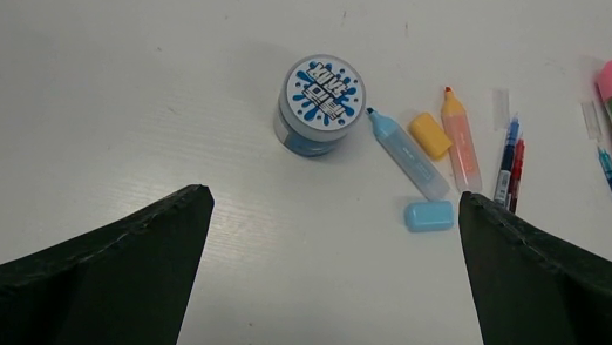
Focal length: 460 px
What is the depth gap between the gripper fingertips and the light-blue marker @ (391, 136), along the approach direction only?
roughly 7 inches
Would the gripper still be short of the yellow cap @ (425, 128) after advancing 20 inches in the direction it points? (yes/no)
no
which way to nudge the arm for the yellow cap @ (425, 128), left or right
right
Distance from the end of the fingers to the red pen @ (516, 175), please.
roughly 13 inches
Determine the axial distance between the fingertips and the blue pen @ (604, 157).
roughly 8 inches
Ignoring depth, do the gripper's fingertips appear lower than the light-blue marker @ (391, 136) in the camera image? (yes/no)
yes
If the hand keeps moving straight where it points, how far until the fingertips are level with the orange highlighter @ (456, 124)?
roughly 8 inches
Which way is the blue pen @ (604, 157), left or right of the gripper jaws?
right
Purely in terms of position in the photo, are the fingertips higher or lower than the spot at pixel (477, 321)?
higher
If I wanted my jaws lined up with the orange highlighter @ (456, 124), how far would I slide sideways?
right by 4 inches
